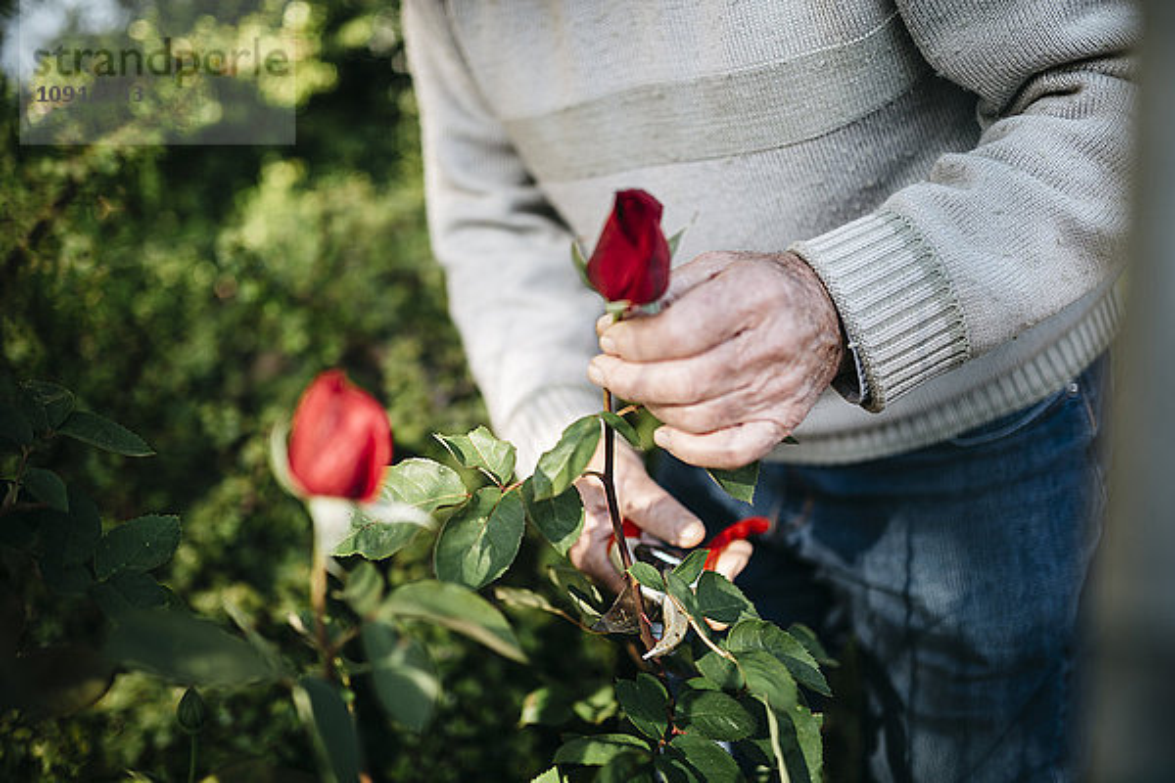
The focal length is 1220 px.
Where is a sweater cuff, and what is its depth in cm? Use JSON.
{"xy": [890, 304], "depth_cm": 60.8}
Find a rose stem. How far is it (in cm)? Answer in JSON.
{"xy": [619, 523], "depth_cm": 56.9}
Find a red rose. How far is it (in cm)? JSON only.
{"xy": [339, 439], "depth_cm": 42.5}
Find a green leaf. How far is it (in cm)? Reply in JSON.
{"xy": [185, 648], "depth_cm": 43.8}
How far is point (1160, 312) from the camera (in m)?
0.33
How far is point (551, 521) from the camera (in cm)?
54.0
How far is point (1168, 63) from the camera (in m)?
0.32
